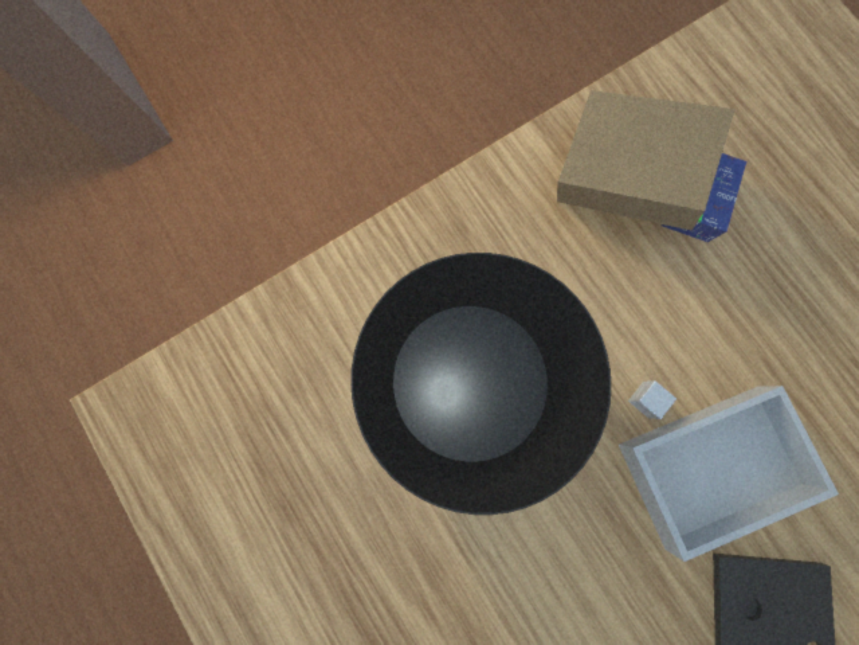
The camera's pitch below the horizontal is 80 degrees.
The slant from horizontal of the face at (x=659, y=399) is 0 degrees.
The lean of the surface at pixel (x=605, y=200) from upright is 0 degrees.
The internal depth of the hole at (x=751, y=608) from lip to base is 0.7 cm.
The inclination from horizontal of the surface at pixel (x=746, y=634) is 0 degrees.
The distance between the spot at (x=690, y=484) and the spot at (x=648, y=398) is 10.7 cm.
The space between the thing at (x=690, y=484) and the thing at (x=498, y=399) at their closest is 7.5 cm.
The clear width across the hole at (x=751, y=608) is 2.2 cm.
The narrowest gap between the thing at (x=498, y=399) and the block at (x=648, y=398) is 7.8 cm.
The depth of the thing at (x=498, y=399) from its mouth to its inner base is 10.5 cm.
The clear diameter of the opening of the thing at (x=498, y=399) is 22.7 cm.
